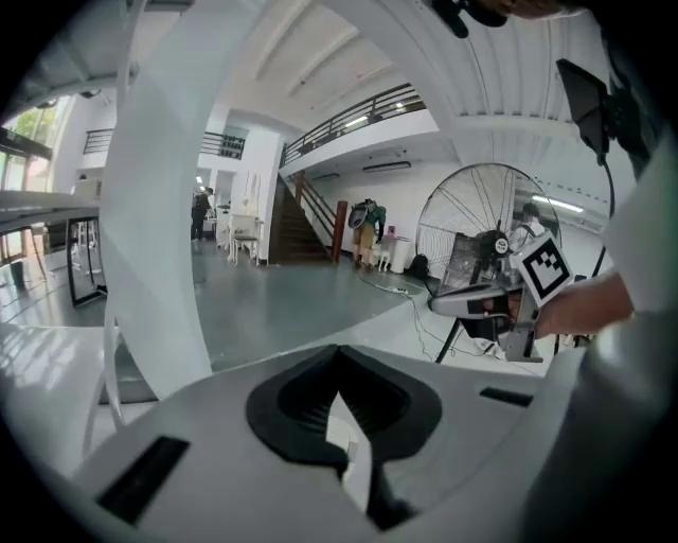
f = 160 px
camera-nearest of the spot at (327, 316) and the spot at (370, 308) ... the spot at (327, 316)
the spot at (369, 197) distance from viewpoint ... 4.28 meters
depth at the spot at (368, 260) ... 3.13 meters
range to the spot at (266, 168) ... 2.24 meters
